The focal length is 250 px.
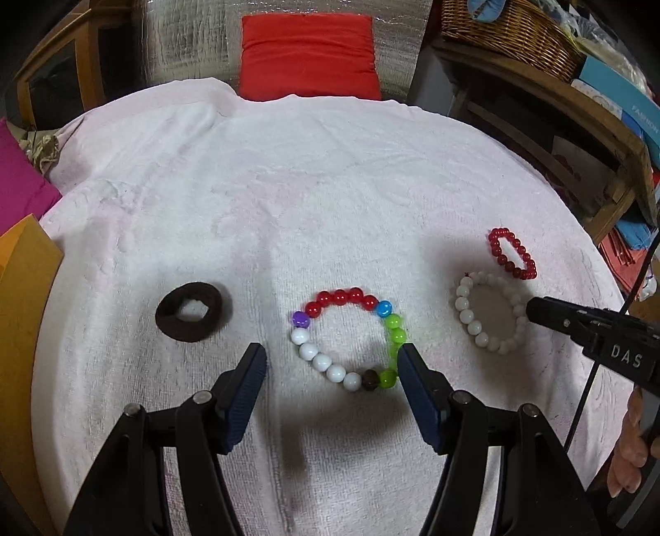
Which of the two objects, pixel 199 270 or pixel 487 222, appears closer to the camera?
pixel 199 270

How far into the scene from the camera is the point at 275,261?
16.5 cm

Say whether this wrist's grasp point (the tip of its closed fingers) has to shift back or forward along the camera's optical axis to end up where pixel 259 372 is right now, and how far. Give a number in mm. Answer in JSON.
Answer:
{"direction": "back", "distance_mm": 23}

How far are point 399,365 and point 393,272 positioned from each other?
0.072 metres

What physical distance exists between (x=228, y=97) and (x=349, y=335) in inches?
20.37

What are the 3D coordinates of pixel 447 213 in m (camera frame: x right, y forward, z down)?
(0.112, 0.215, -0.066)

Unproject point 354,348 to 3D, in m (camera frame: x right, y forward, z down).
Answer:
(0.014, 0.136, 0.036)

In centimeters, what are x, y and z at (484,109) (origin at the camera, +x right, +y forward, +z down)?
(62.6, 69.2, -70.1)

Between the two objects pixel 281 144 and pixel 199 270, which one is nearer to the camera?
pixel 199 270

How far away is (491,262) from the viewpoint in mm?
186

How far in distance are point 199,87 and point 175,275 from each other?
462 millimetres

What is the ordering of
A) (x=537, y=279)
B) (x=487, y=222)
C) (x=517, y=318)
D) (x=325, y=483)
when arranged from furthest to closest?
1. (x=487, y=222)
2. (x=537, y=279)
3. (x=517, y=318)
4. (x=325, y=483)

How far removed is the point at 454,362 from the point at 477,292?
0.062 metres

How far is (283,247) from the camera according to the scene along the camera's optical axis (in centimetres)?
17.1

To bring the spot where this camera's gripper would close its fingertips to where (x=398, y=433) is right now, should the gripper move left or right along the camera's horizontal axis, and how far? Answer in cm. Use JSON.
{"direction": "right", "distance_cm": 3.6}

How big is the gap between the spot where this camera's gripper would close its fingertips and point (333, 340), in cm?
0.8

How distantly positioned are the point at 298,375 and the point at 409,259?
11.1 cm

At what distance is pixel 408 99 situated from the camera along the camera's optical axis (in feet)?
2.604

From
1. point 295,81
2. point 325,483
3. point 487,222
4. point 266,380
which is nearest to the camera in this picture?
point 325,483

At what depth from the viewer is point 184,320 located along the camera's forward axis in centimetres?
13.7

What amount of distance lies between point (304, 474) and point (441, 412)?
76mm

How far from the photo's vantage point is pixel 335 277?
0.532 ft

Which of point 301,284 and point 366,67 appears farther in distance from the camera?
point 366,67

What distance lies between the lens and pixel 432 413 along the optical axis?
7.1 cm

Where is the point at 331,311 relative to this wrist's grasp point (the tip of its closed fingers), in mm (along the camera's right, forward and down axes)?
(1, 18, -18)

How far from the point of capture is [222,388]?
0.081 metres

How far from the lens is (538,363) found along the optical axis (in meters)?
0.135
